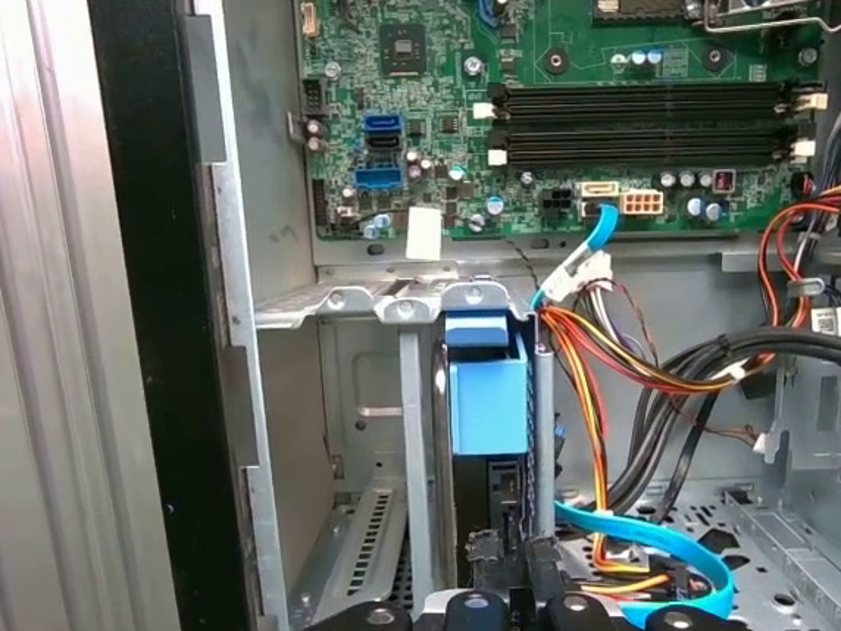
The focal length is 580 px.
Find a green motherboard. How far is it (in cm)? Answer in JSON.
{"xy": [522, 108], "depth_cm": 27.1}
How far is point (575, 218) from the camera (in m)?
0.29
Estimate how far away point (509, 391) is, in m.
0.16
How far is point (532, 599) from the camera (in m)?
0.13
